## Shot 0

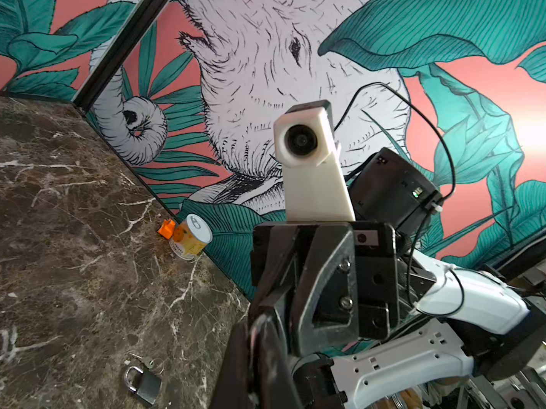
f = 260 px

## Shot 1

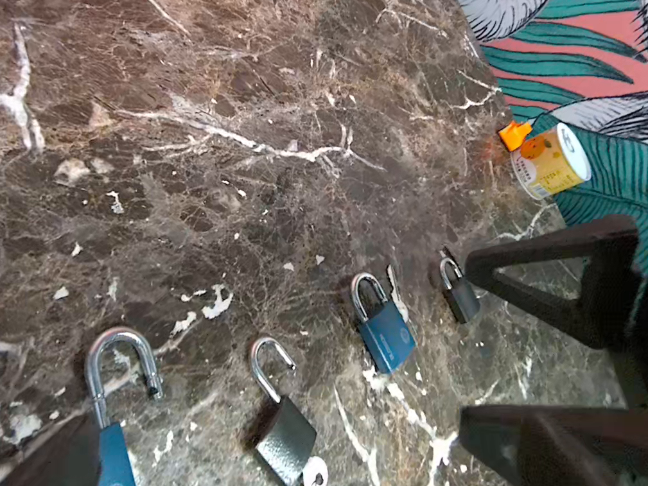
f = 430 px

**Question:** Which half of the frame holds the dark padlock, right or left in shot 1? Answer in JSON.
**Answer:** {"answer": "right"}

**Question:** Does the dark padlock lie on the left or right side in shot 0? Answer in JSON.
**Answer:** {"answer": "left"}

